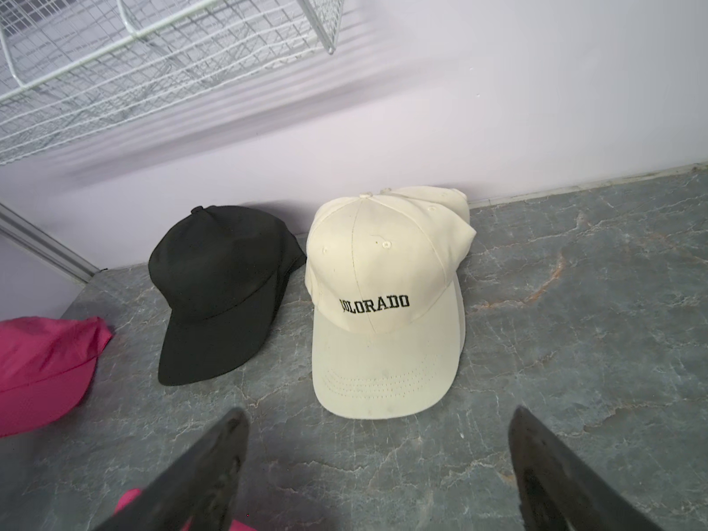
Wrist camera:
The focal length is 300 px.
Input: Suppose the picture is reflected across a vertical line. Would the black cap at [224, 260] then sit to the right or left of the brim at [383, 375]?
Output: right
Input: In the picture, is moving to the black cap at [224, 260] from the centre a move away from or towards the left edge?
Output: towards
